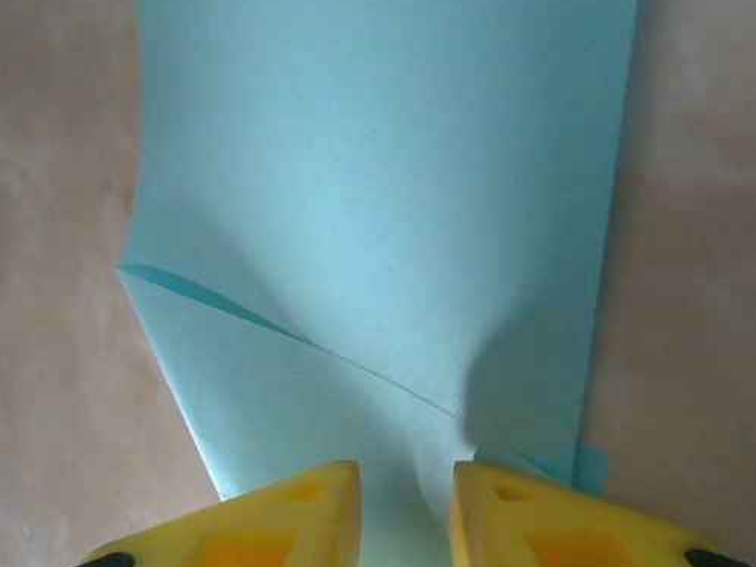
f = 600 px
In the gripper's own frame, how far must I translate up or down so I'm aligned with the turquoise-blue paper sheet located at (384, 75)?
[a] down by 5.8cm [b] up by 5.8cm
[b]

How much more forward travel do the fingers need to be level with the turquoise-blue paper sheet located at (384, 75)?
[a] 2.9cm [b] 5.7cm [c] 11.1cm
[a]

